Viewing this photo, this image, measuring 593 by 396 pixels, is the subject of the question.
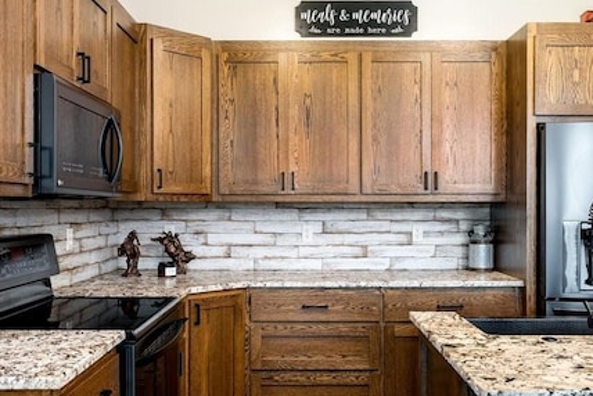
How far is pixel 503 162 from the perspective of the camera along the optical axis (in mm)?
3348

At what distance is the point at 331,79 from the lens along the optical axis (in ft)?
11.1

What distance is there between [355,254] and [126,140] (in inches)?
61.4

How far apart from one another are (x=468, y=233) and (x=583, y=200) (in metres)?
0.82

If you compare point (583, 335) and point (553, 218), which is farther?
point (553, 218)

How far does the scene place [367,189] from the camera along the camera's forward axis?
337 cm

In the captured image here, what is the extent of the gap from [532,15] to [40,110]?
3.01 m

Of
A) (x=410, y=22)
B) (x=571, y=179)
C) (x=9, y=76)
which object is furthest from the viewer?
(x=410, y=22)

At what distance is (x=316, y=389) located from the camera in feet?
10.2

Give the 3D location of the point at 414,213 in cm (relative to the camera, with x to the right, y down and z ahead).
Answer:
(75, 10, 367)

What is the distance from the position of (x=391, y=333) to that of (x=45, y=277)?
173 cm

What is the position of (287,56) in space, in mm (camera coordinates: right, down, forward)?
(-52, -819, 3384)

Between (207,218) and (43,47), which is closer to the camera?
(43,47)

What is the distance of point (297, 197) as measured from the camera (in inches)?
133

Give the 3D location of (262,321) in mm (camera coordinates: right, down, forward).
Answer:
(-182, 666, 3131)

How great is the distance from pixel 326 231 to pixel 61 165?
2002 millimetres

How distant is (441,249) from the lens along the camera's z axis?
3.67m

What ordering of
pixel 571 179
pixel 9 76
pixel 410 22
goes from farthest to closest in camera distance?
pixel 410 22 → pixel 571 179 → pixel 9 76

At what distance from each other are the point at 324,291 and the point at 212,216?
94 cm

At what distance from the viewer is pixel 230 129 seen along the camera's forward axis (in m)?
3.38

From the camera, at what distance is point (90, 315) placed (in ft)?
7.11

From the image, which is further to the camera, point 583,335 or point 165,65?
point 165,65

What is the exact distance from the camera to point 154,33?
3.17 m
